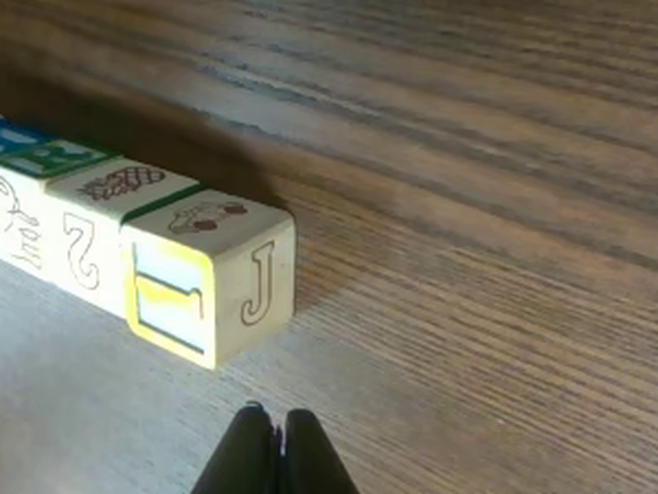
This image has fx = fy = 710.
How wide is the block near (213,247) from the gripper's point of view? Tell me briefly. The estimated width of the block near (213,247) is 4.0 cm.
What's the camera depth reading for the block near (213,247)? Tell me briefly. The distance between the lens and the block near (213,247) is 15.6 cm.
